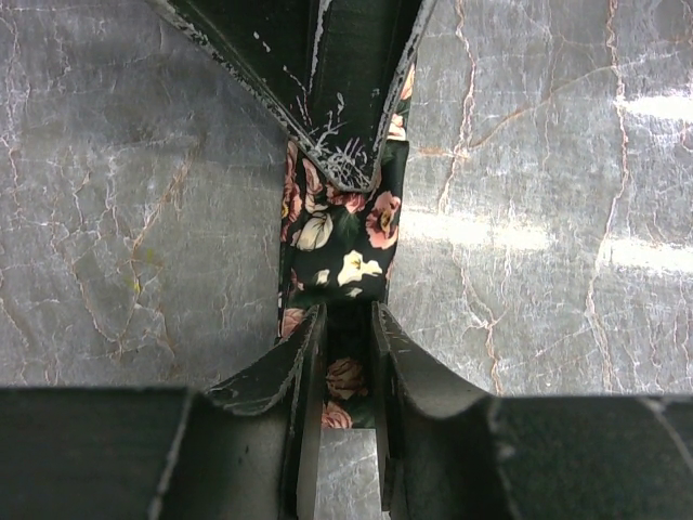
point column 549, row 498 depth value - 3.4 centimeters.
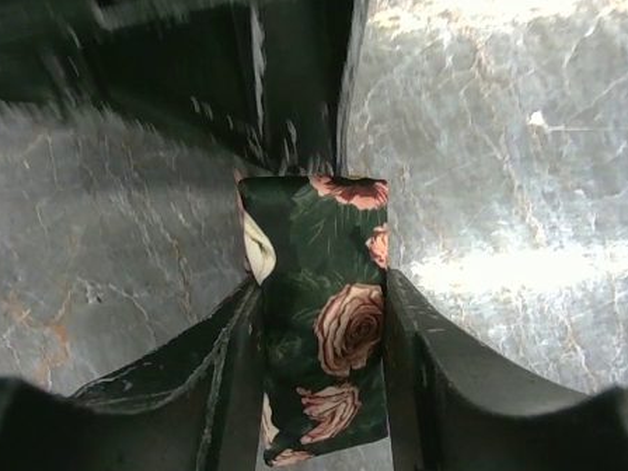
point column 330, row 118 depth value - 14.2 centimeters.
